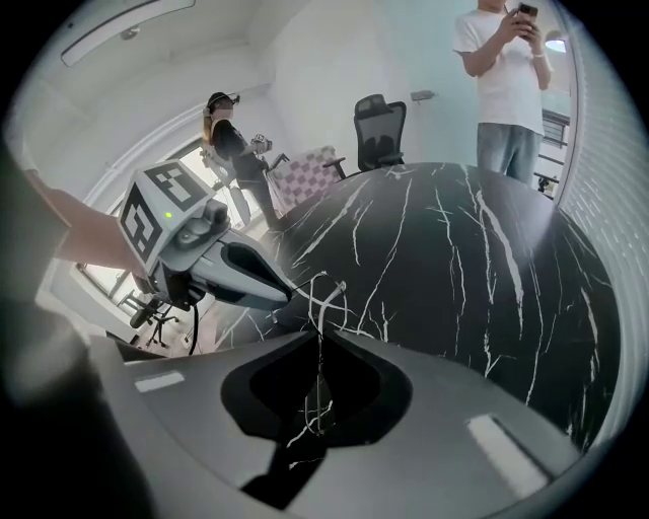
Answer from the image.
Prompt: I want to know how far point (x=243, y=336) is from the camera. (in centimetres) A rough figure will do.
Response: 22 centimetres

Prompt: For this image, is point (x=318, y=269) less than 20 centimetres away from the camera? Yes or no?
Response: No

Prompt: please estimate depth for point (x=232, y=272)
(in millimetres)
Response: 134 millimetres

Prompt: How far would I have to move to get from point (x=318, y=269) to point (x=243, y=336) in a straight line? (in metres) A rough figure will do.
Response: 0.17 metres

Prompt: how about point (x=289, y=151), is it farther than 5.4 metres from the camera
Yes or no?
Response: No

